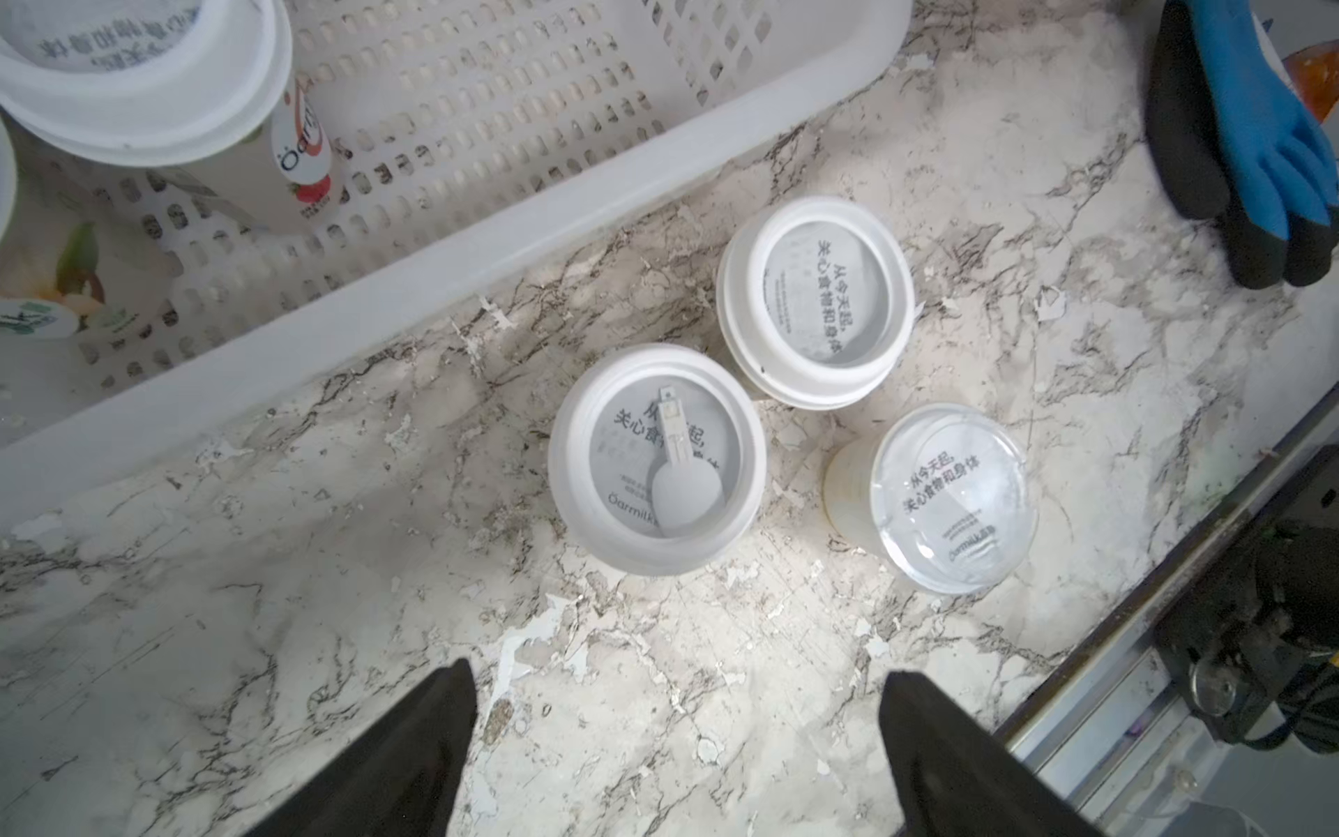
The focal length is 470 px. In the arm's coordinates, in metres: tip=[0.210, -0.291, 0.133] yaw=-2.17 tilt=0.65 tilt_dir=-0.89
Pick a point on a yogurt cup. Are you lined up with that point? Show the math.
Yogurt cup: at (607, 443)
Going straight down, the gripper lands at: (619, 589)
Offset right in the picture ≈ -0.012 m
Offset up in the picture ≈ 0.053 m
Picture right, in the arm's axes = (cos(yaw), sin(yaw)) = (cos(-2.17), sin(-2.17)) = (-0.564, -0.826)
Picture up, in the arm's axes = (-sin(yaw), cos(yaw)) = (0.826, -0.564)
Move = offset right × picture right + offset up × picture up = -0.012 × (-0.564, -0.826) + 0.053 × (0.826, -0.564) = (0.051, -0.020) m
New position = tip + move = (0.210, -0.291) + (0.051, -0.020) = (0.261, -0.311) m
Distance to move = √(0.051² + (-0.020)²) = 0.055 m
Lined up (within 0.02 m)? 0.055 ≥ 0.02, so no
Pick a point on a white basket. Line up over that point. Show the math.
White basket: at (476, 102)
Going straight down, the gripper lands at: (619, 589)
Offset right in the picture ≈ -0.071 m
Offset up in the picture ≈ 0.206 m
Picture right, in the arm's axes = (cos(yaw), sin(yaw)) = (cos(-2.17), sin(-2.17)) = (-0.564, -0.826)
Picture up, in the arm's axes = (-sin(yaw), cos(yaw)) = (0.826, -0.564)
Move = offset right × picture right + offset up × picture up = -0.071 × (-0.564, -0.826) + 0.206 × (0.826, -0.564) = (0.210, -0.058) m
New position = tip + move = (0.210, -0.291) + (0.210, -0.058) = (0.420, -0.349) m
Distance to move = √(0.210² + (-0.058)²) = 0.218 m
Already lined up (within 0.02 m)? 0.218 ≥ 0.02, so no
